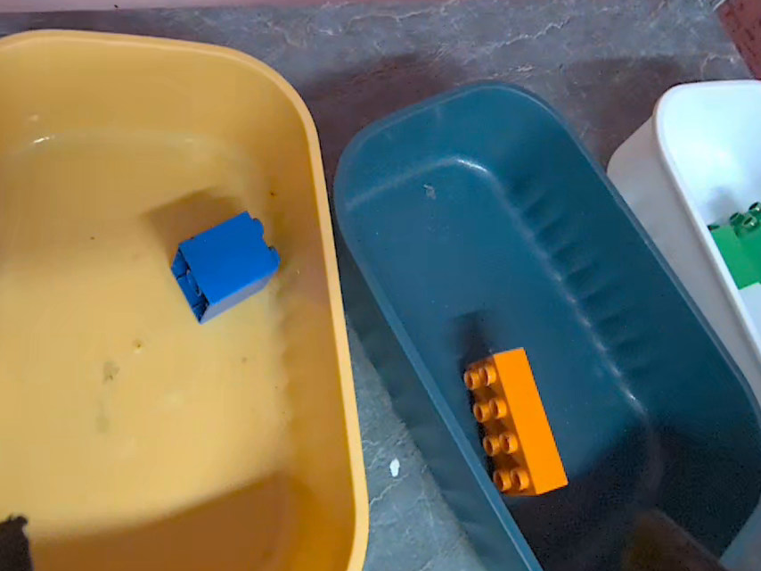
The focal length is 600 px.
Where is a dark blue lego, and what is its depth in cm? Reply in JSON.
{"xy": [225, 265], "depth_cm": 28.3}
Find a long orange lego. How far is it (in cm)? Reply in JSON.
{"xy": [527, 469], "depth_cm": 29.1}
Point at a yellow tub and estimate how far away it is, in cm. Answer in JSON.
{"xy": [166, 436], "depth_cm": 27.6}
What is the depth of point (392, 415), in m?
0.32
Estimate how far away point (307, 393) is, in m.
0.28
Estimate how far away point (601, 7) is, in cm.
51.5
